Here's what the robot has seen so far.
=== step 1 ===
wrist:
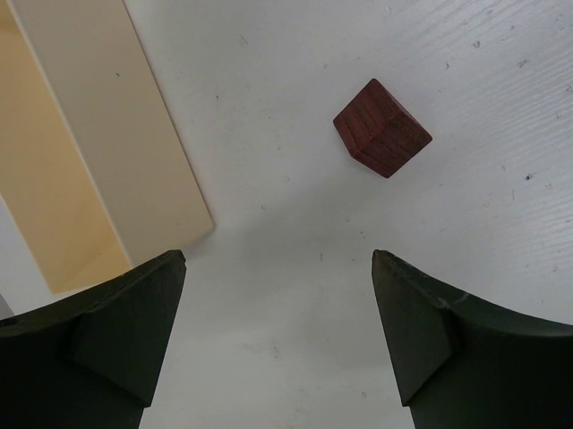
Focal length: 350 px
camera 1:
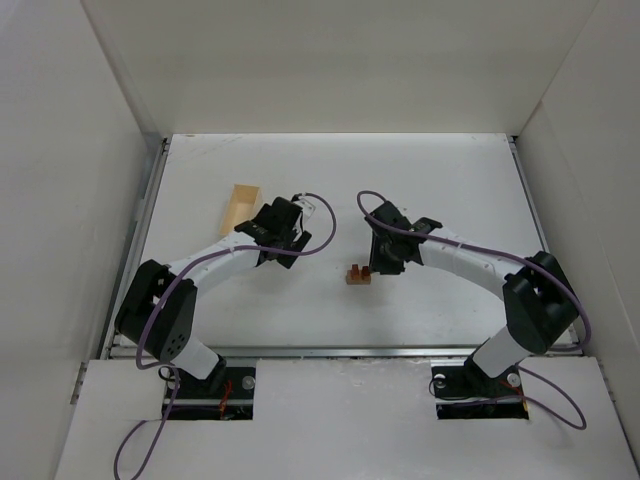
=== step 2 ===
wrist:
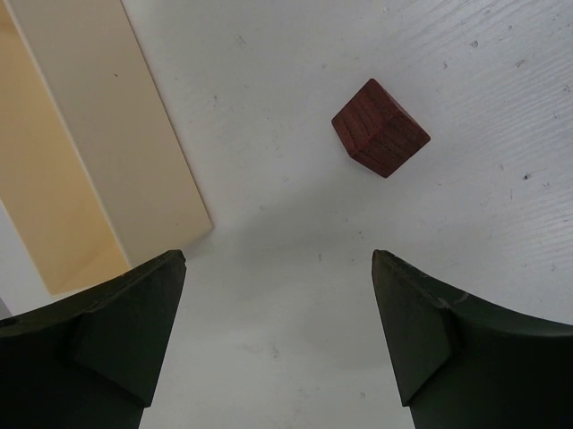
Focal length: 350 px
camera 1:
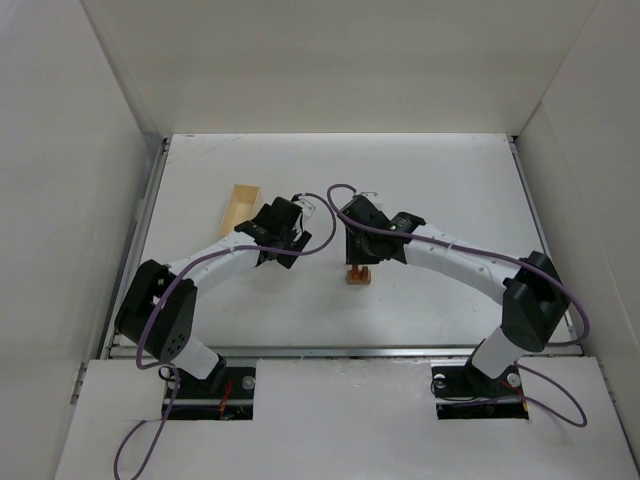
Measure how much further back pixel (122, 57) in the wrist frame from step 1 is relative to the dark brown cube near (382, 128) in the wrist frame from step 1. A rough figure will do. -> about 33 millimetres
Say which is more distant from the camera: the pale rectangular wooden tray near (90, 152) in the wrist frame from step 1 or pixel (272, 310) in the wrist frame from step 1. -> pixel (272, 310) in the wrist frame from step 1
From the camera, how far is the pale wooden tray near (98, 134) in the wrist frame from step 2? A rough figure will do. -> about 165 millimetres
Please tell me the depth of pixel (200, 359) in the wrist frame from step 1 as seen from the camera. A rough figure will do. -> about 277 millimetres
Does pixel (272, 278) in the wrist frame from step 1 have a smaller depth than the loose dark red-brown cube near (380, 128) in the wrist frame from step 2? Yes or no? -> no
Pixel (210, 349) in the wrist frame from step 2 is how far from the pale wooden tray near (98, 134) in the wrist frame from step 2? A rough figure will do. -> about 176 millimetres
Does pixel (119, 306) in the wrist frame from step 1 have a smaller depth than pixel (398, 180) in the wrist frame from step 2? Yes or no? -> yes
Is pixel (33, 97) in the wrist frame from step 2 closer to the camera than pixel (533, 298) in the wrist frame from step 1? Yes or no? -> no
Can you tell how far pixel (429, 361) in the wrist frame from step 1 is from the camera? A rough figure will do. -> about 89 millimetres
